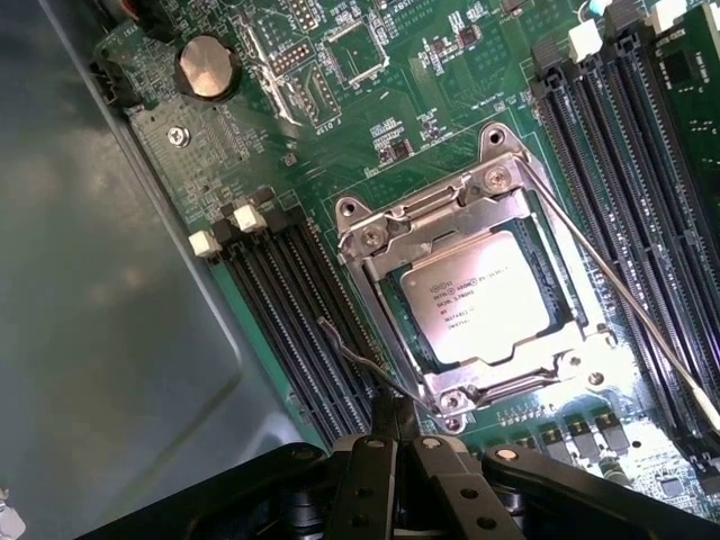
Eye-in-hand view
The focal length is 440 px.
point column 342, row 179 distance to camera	16.0 cm
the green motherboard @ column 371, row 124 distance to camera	15.3 cm
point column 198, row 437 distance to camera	14.2 cm
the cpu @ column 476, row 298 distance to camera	15.4 cm
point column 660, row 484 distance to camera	16.8 cm
